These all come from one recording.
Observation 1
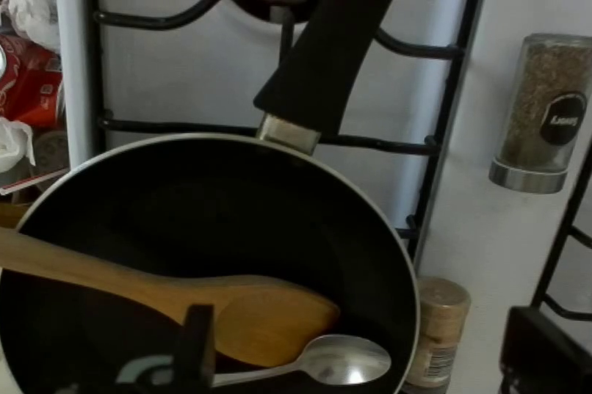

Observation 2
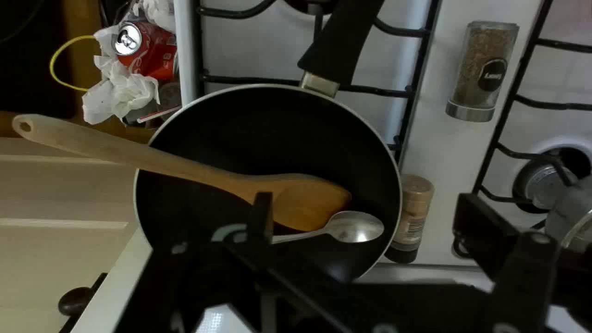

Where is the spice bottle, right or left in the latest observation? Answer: right
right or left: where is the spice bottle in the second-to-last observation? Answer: right
